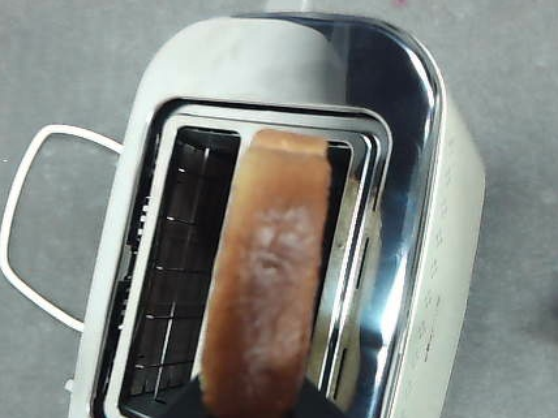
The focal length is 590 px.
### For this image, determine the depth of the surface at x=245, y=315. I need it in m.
~0.093 metres.

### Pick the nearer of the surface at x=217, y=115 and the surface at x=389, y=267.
The surface at x=389, y=267.

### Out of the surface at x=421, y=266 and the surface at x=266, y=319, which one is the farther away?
The surface at x=421, y=266.

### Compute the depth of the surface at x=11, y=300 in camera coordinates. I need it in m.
~0.570 metres.

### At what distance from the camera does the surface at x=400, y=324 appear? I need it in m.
~0.236 metres.

